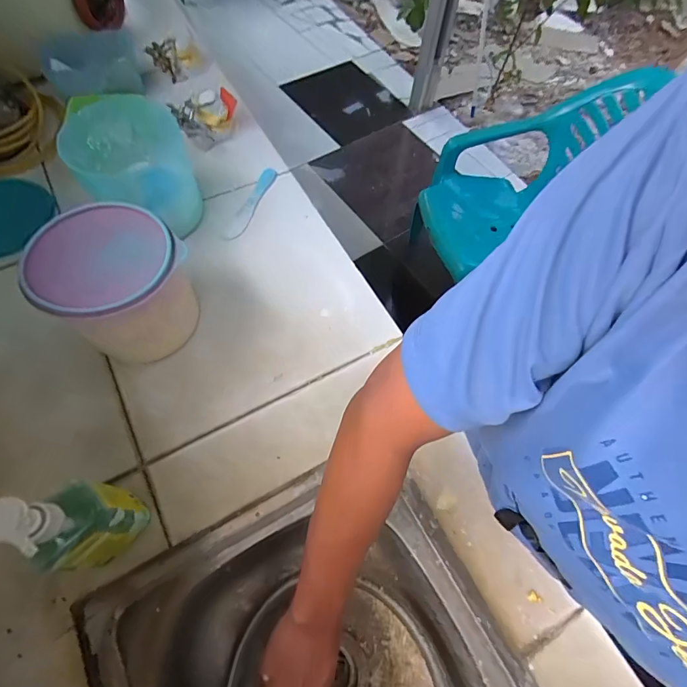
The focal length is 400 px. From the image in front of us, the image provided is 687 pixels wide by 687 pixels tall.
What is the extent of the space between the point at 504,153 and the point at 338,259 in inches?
81.63

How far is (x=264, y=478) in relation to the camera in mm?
524

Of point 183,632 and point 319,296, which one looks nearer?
point 183,632

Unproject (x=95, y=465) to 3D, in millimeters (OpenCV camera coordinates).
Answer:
(-318, 156, 522)

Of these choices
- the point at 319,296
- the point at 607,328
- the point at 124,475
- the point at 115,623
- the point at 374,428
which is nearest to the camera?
the point at 607,328

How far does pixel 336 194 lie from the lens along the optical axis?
1.775m

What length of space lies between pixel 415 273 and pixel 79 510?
5.268 feet

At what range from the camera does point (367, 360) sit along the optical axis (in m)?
0.590

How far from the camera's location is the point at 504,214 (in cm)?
145.1

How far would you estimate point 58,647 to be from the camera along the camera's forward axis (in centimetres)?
44.1

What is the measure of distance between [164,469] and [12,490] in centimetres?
17.0

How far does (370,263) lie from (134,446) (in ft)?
4.623

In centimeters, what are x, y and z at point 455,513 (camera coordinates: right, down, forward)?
(14.1, 21.4, 50.7)

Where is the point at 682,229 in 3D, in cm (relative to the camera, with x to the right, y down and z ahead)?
(13.4, -4.5, 15.7)

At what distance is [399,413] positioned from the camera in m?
0.297

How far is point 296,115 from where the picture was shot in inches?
87.27

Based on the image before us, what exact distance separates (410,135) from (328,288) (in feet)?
5.686

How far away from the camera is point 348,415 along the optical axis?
33.7 cm

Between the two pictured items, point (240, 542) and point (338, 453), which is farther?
point (240, 542)

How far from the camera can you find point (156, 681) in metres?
0.441

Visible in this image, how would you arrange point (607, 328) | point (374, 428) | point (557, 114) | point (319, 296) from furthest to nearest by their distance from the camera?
1. point (557, 114)
2. point (319, 296)
3. point (374, 428)
4. point (607, 328)

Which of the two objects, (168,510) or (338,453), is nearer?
(338,453)

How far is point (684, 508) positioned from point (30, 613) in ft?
2.000
